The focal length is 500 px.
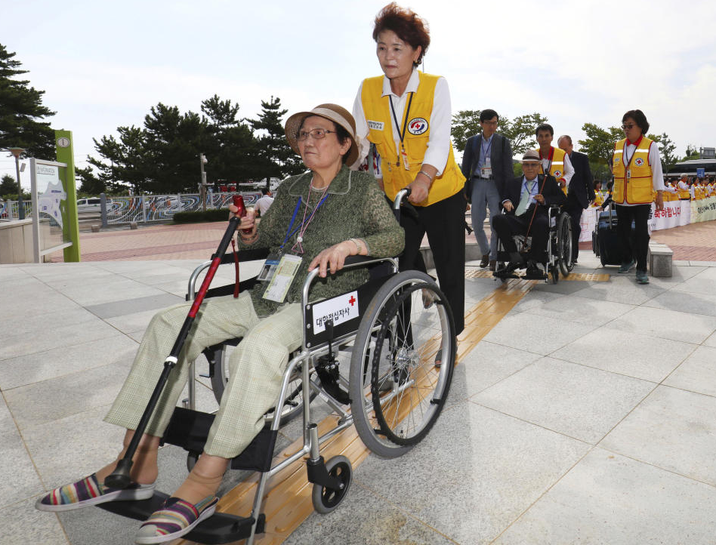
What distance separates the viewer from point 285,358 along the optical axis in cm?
153

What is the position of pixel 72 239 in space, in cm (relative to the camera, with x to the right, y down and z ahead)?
(-570, -66, 1001)

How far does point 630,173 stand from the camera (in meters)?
5.10

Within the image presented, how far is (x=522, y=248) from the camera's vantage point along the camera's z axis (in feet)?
16.3

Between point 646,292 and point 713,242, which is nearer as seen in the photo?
point 646,292

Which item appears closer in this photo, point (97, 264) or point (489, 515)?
point (489, 515)

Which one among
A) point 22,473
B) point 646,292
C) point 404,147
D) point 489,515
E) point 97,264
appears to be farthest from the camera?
point 97,264

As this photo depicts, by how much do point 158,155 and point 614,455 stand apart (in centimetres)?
3878

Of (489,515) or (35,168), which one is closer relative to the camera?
(489,515)

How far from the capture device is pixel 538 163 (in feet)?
16.6

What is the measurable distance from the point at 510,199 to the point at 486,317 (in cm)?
171

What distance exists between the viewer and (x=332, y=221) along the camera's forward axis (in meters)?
1.99

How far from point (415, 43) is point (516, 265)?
3.07 m

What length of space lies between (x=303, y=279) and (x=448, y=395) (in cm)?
92

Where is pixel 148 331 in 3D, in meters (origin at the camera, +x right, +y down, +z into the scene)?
(-0.70, 0.19, 1.67)

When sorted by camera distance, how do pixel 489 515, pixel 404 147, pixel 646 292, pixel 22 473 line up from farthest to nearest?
pixel 646 292 > pixel 404 147 > pixel 22 473 > pixel 489 515

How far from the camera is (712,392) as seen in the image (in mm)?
2422

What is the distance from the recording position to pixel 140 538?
1.23 meters

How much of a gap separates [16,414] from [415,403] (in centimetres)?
192

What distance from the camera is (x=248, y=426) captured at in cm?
141

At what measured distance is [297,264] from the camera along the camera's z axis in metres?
1.86

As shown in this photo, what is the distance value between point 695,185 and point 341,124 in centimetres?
1751

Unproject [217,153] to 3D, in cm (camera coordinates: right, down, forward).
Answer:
(-1071, -909, 3824)
